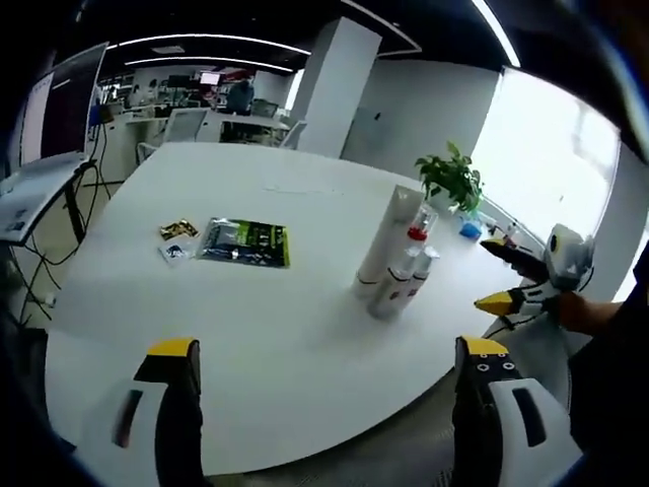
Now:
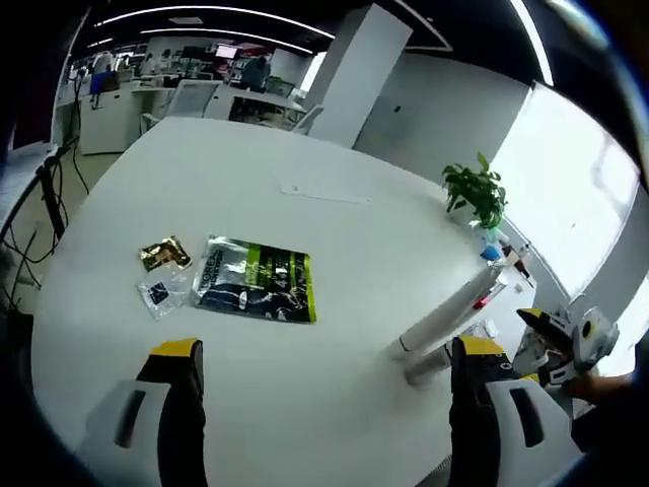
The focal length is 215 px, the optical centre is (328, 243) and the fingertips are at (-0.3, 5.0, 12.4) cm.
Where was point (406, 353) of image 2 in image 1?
[363, 286]
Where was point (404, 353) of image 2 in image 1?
[362, 286]
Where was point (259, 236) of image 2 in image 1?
[249, 217]
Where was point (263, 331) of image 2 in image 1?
[249, 272]
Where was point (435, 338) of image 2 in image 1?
[383, 266]
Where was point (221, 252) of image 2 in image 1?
[219, 227]
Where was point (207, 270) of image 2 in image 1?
[209, 237]
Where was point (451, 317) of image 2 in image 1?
[388, 241]
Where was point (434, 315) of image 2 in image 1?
[376, 244]
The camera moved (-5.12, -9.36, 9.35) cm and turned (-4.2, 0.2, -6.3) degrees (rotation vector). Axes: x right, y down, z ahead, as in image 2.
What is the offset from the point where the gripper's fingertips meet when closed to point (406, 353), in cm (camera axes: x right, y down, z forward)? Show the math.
In image 1: (363, 286)
Lens distortion: too large to triangulate
Estimated depth ≈ 24.0 cm
Right of the camera ≈ 10.1 cm
Down from the camera ≈ 14.3 cm
Offset = (right, down, depth) - fingertips = (10.1, 14.3, 24.0) - (-0.3, 5.0, 12.4) = (10.4, 9.3, 11.6) cm
Between the fingers? no
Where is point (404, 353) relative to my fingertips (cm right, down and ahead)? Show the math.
In image 1: (362, 286)
Lens distortion: too large to triangulate
Estimated depth ≈ 24.1 cm
Right of the camera ≈ 9.8 cm
Down from the camera ≈ 14.3 cm
Offset = (right, down, depth) - fingertips = (9.8, 14.3, 24.1) - (-0.3, 5.0, 12.4) = (10.1, 9.3, 11.7) cm
Between the fingers? no
